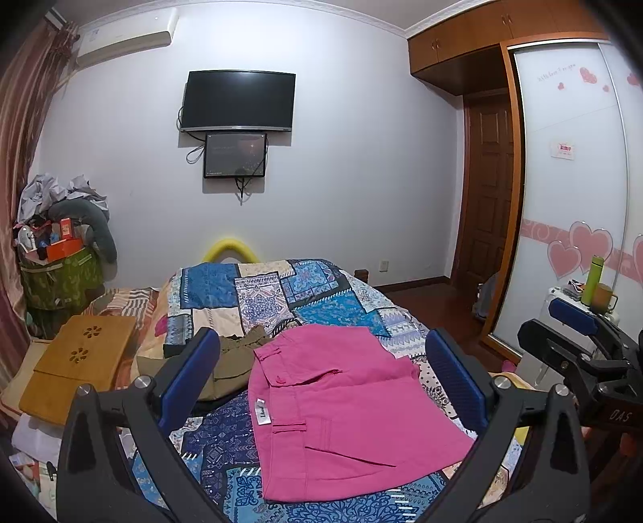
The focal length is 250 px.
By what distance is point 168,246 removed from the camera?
1433 mm

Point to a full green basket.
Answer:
[60,278]

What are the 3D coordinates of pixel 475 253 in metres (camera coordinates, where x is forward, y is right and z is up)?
(2.052, 1.456, 0.062)

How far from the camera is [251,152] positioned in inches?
55.04

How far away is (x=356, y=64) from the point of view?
1493mm

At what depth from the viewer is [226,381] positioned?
453mm

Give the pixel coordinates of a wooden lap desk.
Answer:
(80, 362)

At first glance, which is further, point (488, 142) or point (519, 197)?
point (488, 142)

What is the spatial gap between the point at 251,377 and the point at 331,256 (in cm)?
152.2

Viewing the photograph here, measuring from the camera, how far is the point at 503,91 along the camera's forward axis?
4.491ft

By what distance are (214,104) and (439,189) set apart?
2.022 meters

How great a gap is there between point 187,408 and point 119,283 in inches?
75.23

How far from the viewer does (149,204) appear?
51.43 inches

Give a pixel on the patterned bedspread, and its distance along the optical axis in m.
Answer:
[322,298], 0.848 m

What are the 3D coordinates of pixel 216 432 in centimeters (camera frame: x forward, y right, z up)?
(29.3, -16.7, -27.1)

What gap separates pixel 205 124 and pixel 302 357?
1.451m

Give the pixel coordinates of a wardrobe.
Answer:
(571, 181)

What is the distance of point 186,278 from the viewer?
2.674ft

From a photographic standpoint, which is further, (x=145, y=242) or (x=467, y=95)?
(x=467, y=95)

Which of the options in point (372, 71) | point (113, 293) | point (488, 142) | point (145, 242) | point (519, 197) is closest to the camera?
point (113, 293)

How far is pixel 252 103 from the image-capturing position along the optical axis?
4.254ft
